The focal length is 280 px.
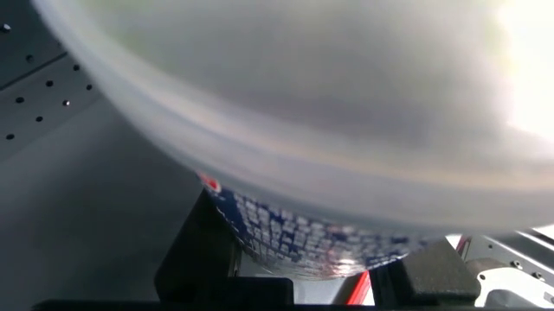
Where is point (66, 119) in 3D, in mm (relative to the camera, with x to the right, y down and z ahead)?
(-182, -34, 242)

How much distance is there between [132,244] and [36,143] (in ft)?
0.394

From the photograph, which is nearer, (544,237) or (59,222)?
(59,222)

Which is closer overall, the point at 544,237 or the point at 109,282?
the point at 109,282

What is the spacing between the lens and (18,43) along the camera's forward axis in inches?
7.48

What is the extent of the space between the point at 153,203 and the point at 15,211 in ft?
0.306

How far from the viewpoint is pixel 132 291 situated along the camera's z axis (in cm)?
18.9

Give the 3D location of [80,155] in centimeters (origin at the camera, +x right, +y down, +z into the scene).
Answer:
(-16.2, -0.4, 23.0)

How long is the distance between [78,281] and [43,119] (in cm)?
13.4

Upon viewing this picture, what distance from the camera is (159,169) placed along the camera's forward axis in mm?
236

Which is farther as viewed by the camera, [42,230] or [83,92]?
[83,92]

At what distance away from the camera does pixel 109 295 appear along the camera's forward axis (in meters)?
0.186

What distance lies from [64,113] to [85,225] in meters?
0.102

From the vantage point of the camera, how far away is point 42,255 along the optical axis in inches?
7.46

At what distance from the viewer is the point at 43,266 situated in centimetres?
18.7

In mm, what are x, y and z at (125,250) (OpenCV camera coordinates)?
(-108, 65, 201)

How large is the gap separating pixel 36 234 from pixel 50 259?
22 mm

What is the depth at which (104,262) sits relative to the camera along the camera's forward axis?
195 millimetres

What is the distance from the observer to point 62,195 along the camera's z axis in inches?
8.34

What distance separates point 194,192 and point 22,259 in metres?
0.118

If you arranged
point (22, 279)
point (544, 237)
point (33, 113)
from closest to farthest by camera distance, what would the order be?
1. point (22, 279)
2. point (33, 113)
3. point (544, 237)

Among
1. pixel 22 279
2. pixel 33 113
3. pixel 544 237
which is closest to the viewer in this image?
pixel 22 279

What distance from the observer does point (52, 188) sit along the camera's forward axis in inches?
8.39
